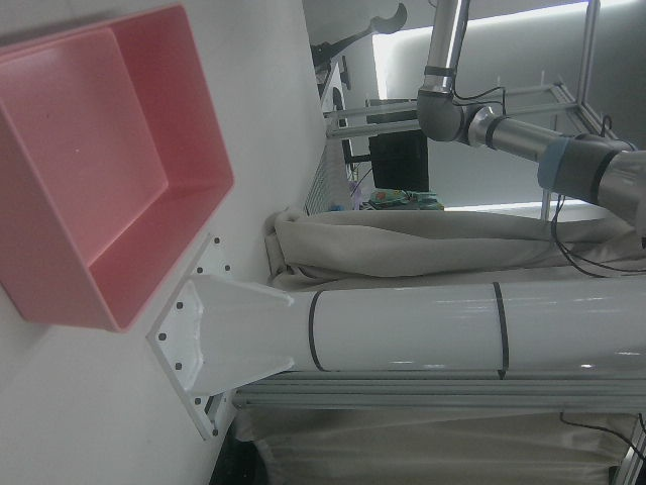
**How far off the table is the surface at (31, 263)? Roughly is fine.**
Its height is 50mm.

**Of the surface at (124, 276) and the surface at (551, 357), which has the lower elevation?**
It's the surface at (124, 276).

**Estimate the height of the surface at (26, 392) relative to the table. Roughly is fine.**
Its height is 0mm.

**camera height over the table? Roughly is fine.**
The camera is at 366mm.

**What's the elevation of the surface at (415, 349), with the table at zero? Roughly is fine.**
It's 337mm up.

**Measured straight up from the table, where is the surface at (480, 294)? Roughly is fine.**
Its height is 429mm.

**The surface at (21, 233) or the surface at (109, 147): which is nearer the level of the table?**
It's the surface at (109, 147).

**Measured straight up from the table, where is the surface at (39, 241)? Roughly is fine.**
It's 71mm up.

